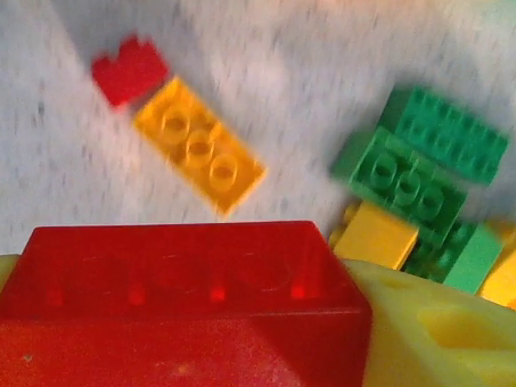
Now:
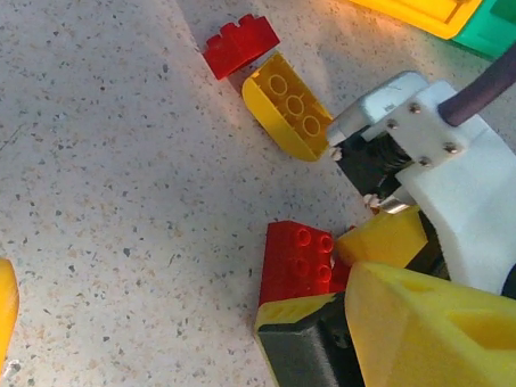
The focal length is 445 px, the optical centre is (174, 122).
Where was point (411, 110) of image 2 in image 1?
moved
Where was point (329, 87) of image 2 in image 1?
[286, 90]
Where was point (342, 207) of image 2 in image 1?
hidden
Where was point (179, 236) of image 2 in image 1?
hidden
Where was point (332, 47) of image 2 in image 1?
[298, 28]
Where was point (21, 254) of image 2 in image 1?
out of view
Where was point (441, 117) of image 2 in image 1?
moved
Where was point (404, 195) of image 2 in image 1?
moved
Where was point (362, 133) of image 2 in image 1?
moved
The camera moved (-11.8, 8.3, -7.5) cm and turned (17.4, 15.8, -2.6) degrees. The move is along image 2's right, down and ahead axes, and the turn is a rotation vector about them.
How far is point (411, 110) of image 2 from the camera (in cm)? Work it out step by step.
Match in image 1: it moved, so can't triangulate
Depth by eye ~ 14.6 cm
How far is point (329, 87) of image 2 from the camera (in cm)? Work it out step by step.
Match in image 1: (286, 90)
Lens distortion: small
Without the rotation = (286, 90) rotated by (-17.4, -15.8, 2.6) degrees = (160, 229)
Parallax in x = 160 - 329 = -169 px
Pixels from centre = 160 - 174 = -14 px
Depth = (focal length * move right - pixels from centre * move ahead) / parallax = (445 * (-11.8) - (-14) * (-7.5)) / (-169) = (-5251 - 105) / (-169) = -5356 / (-169) = 31.7 cm
